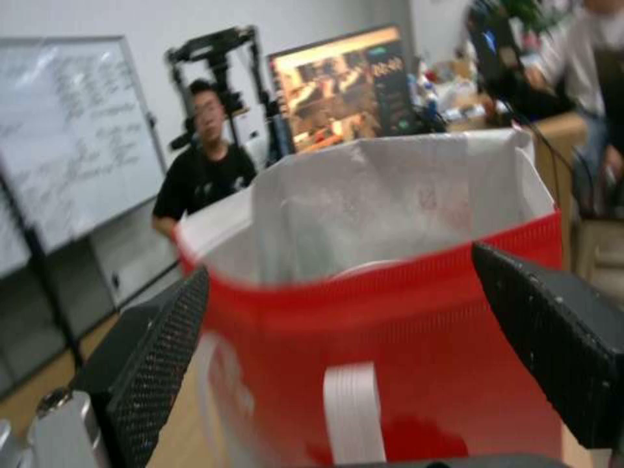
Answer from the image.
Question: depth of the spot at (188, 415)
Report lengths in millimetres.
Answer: 520 millimetres.

